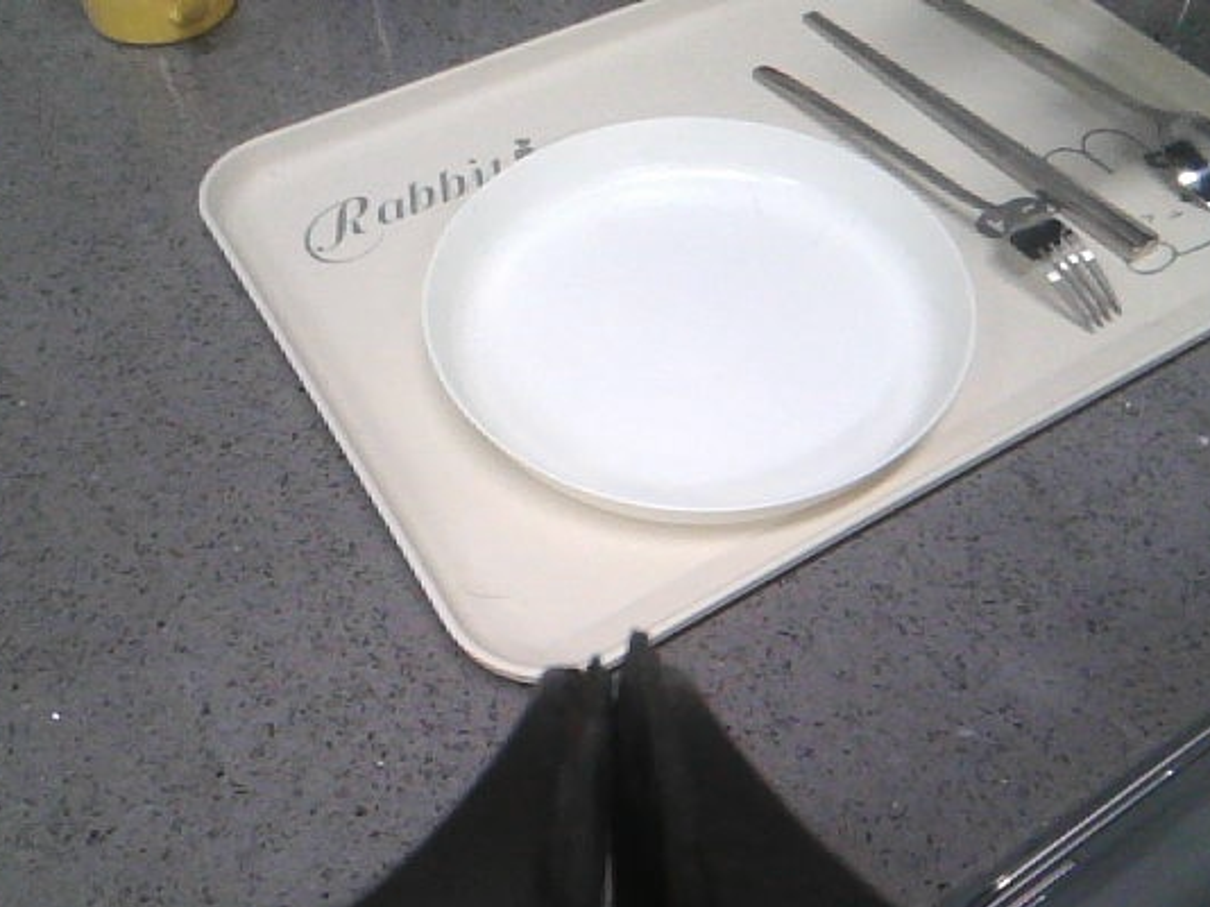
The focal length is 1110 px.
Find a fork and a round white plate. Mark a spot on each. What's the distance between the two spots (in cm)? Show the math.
Fork: at (1029, 225), depth ≈ 40.6 cm
Round white plate: at (701, 318), depth ≈ 38.7 cm
Gap in the image plane ≈ 12.6 cm
Depth gap = 40.6 - 38.7 = 1.9 cm
Straight-line distance = √(gap in the image plane² + depth gap²) = √(12.6² + 1.9²) = 12.7 cm
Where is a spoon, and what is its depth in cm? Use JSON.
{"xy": [1204, 159], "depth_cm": 42.9}
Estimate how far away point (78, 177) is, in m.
0.442
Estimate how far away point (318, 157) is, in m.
0.443
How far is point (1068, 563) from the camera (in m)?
0.333
